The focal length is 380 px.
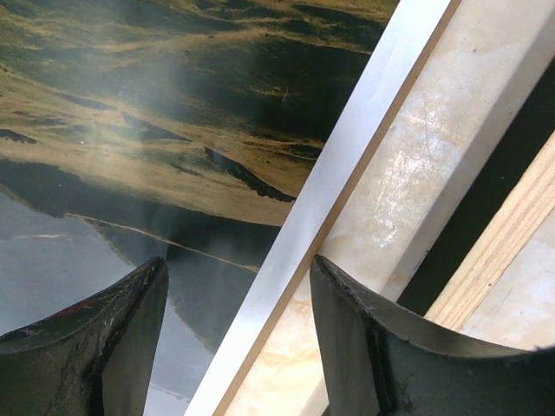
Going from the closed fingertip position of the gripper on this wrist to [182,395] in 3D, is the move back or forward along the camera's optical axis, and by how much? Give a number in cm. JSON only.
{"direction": "forward", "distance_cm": 3.7}

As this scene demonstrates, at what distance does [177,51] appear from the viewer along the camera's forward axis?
0.395 feet

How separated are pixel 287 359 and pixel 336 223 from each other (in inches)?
2.89

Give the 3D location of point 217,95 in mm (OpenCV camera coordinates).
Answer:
(-21, -38, 126)

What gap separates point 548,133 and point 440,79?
3.4 cm

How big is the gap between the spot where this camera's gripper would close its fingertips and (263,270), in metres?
0.012

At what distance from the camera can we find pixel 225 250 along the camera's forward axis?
15.0 centimetres

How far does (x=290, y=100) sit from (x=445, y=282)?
0.268 ft

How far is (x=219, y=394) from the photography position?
0.184 m

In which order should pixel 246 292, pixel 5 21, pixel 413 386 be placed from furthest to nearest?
pixel 246 292
pixel 5 21
pixel 413 386

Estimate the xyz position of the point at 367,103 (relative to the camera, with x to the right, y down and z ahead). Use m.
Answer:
(0.029, -0.034, 0.126)

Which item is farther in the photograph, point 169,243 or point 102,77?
point 169,243

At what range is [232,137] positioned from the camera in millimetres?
131

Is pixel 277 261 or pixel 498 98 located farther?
pixel 277 261

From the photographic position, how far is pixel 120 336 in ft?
0.288

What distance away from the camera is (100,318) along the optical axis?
0.081m

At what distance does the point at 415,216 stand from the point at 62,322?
0.393ft

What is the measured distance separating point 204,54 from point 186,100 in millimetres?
16

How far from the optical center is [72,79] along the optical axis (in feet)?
0.410

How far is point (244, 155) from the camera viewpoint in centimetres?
13.4

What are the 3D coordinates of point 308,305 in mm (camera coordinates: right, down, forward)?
(13, 42, 161)

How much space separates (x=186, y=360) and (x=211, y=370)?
0.042ft

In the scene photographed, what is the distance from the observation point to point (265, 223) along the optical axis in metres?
0.145

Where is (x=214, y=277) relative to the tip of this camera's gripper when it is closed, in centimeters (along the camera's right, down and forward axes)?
(-1.0, 0.8, 0.8)

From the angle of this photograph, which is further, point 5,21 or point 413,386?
point 5,21

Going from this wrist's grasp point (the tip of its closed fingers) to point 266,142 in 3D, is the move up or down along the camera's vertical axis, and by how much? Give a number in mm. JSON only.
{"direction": "up", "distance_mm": 44}

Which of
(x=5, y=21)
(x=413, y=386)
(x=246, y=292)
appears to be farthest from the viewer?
(x=246, y=292)
